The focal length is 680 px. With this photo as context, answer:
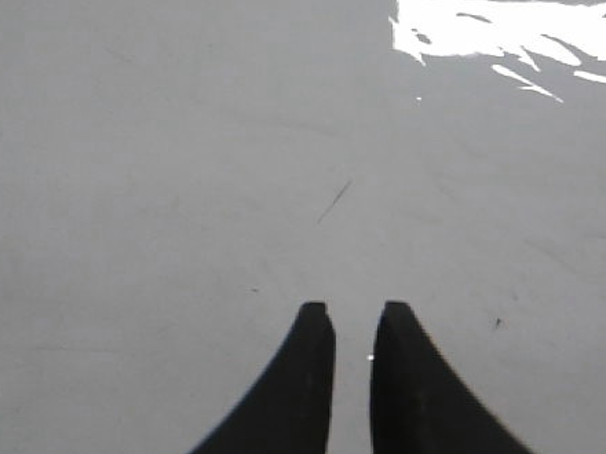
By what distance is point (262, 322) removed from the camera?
0.210m

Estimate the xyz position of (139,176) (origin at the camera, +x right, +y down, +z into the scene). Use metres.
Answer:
(-0.050, -0.016, 0.216)

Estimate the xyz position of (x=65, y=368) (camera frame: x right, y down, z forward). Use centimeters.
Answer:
(-6.8, 4.0, 20.9)

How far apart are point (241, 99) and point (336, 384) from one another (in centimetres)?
9.3

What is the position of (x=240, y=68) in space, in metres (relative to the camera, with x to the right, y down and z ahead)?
(-0.021, -0.052, 0.220)

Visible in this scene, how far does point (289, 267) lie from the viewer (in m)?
0.212

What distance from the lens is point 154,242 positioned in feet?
0.701

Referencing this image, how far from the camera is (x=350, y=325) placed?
8.25 inches

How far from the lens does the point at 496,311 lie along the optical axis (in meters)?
0.209

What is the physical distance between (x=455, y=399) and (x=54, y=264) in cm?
15.8

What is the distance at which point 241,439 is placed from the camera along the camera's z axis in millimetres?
76

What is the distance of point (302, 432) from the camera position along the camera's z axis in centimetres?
7.8

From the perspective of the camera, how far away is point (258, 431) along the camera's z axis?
0.078 meters

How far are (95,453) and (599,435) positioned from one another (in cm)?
14.6

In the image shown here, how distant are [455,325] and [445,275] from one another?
15mm

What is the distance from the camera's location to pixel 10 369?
0.209 meters

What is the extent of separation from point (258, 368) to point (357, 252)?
0.148ft

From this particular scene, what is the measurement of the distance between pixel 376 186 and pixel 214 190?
0.168ft
